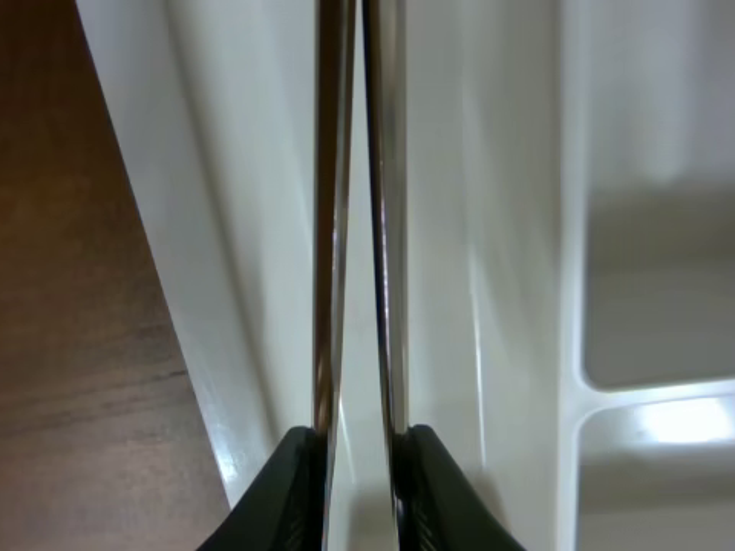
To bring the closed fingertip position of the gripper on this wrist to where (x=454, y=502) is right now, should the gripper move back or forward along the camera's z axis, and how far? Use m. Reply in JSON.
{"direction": "back", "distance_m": 0.031}

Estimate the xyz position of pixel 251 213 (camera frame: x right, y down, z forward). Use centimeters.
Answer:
(-3.6, -1.9, 15.4)

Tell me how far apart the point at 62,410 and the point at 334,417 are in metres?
0.10

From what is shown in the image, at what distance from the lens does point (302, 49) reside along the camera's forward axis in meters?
0.14

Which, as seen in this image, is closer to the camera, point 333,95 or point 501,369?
point 333,95

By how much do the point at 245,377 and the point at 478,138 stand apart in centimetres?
11.2

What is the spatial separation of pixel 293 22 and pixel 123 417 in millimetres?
151

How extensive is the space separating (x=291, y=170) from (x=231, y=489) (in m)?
0.13

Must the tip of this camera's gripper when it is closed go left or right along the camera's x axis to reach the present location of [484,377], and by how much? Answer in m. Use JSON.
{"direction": "right", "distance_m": 0.042}

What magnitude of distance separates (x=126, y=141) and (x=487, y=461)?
16.4 cm

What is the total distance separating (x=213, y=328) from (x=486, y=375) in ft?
0.31

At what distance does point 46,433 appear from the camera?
0.623 feet

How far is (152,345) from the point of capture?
174 mm

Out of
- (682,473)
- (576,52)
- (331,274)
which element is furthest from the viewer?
(682,473)

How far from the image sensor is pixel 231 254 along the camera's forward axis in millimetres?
159

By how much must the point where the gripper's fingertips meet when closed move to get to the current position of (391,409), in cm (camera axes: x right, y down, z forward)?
(1.0, 1.3, 8.1)

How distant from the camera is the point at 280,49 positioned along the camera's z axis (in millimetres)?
136

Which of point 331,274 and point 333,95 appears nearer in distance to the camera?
point 333,95

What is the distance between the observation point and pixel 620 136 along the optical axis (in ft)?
0.48

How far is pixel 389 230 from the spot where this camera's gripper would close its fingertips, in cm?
7.7

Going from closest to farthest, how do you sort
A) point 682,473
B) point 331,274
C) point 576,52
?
1. point 576,52
2. point 331,274
3. point 682,473

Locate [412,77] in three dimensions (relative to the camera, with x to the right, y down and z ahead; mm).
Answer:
(13, -55, 138)

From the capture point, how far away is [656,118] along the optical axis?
14.3cm

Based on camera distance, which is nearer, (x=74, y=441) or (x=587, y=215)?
(x=587, y=215)

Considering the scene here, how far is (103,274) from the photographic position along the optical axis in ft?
0.54

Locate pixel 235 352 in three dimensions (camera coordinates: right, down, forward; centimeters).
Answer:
(-4.6, 2.7, 17.3)

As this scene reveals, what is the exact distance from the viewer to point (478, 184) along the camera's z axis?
0.486 feet
